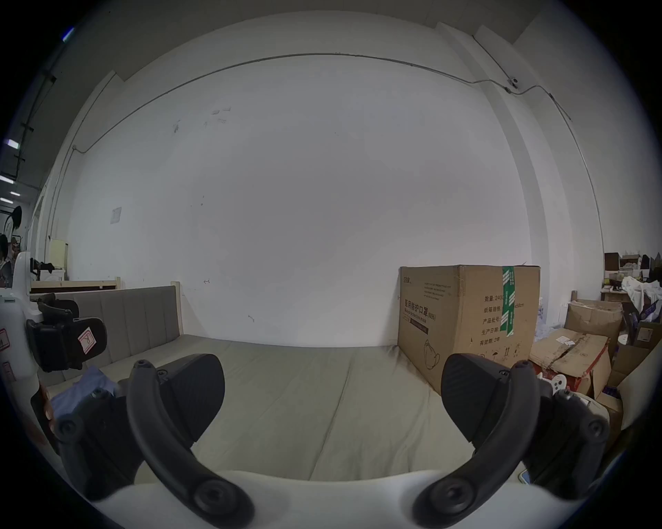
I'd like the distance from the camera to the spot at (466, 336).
54.5 centimeters.
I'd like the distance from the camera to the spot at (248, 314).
113.7 centimeters.
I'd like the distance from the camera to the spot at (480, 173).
115.2 centimeters.
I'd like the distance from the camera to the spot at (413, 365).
82.4 centimeters.
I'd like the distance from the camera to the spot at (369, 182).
117.0 centimeters.
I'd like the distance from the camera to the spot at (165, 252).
114.3 centimeters.
